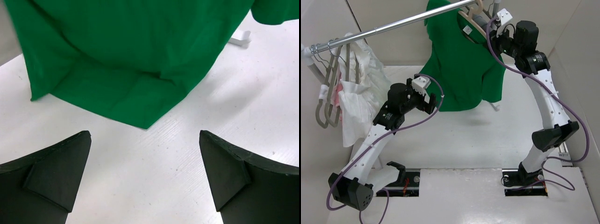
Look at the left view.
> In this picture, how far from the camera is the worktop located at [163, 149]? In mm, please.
391
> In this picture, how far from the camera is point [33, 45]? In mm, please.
340
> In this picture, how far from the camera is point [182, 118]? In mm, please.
412
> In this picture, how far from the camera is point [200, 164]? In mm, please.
379
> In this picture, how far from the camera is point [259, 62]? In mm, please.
452
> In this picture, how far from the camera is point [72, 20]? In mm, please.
316
